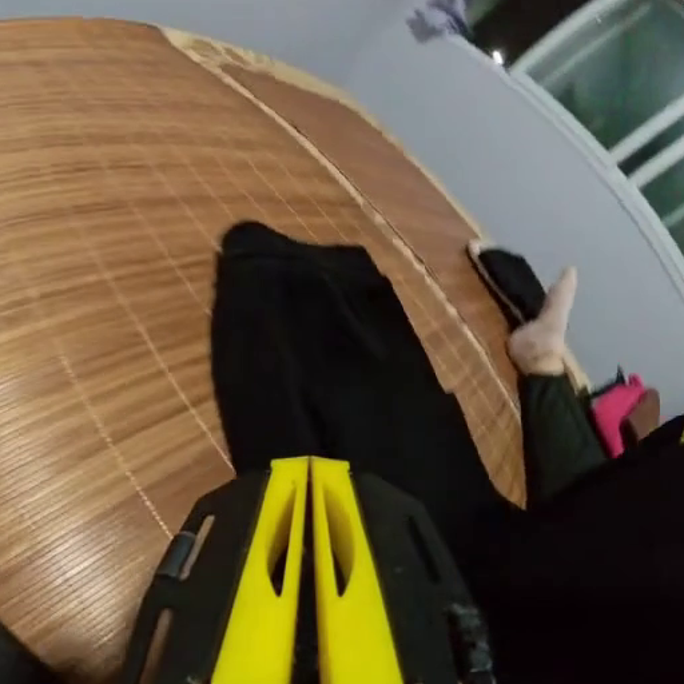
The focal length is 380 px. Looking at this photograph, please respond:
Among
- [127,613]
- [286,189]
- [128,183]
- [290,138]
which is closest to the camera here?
[127,613]

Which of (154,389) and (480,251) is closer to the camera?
(154,389)

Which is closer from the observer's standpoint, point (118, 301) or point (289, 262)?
point (118, 301)

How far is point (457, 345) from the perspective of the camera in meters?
0.703

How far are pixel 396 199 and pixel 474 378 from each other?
565mm

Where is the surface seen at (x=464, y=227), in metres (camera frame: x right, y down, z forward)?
(0.443, -0.435, 1.375)

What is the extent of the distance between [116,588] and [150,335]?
21.6 cm

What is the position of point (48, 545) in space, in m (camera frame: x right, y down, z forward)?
(-0.188, 0.115, 0.167)

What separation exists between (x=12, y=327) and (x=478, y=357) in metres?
0.738

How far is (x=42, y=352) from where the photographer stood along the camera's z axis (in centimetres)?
24.3

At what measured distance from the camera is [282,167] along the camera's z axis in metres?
0.707

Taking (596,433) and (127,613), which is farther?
(596,433)

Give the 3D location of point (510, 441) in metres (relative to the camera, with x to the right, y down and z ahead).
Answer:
(0.315, 0.164, 0.646)

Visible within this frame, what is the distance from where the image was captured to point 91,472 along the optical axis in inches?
8.49

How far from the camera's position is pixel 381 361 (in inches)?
18.31

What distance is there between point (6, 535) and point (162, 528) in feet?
0.365

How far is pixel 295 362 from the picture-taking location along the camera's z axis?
1.249 feet

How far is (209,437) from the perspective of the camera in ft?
0.960

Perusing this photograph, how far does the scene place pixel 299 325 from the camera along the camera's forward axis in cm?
41.8

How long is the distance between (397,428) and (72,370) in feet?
1.089

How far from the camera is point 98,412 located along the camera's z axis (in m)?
0.246

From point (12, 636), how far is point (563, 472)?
29.90 inches

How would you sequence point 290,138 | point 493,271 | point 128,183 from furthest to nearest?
point 493,271 > point 290,138 > point 128,183
